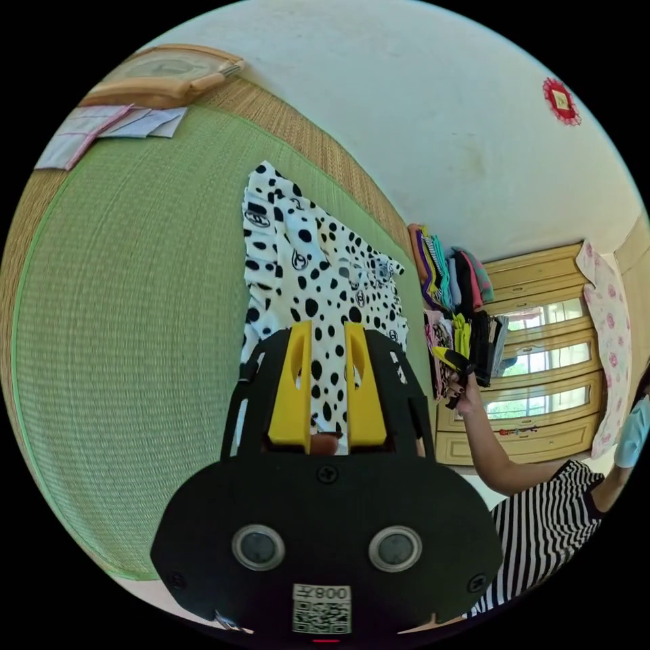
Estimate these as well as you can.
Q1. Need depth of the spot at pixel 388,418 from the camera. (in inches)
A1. 2.7

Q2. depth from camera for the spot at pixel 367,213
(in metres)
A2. 0.590

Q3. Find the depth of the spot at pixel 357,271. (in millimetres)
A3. 449

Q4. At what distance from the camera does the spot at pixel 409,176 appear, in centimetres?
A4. 68.0

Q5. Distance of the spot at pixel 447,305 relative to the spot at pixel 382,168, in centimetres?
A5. 96.4

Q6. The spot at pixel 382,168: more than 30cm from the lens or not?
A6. Yep

